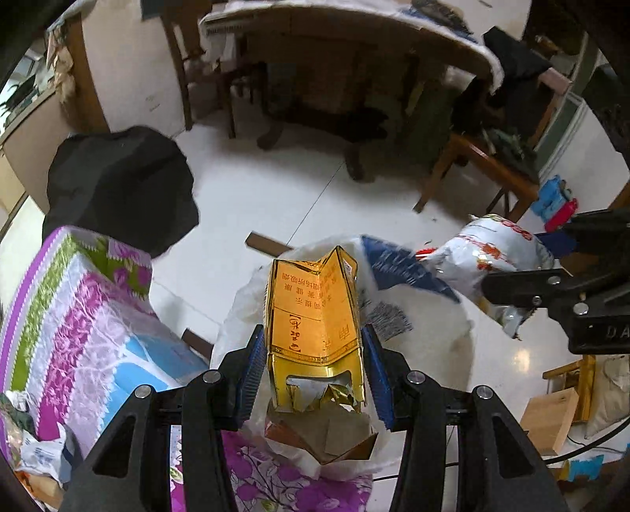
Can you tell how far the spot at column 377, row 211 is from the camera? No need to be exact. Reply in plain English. About 957 millimetres from the camera.
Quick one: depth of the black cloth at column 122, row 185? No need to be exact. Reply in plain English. Approximately 691 millimetres.
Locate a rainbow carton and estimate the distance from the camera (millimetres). I can't tell, because I don't see any rainbow carton.
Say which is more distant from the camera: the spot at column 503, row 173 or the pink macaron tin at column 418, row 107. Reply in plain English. I don't see any pink macaron tin in this image.
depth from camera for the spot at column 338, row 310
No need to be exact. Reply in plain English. 114 millimetres or so.
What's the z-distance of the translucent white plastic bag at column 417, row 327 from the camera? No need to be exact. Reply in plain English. Approximately 302 millimetres.
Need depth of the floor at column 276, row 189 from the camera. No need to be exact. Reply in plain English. Maybe 985 millimetres.
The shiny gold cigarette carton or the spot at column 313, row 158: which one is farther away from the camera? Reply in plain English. the spot at column 313, row 158
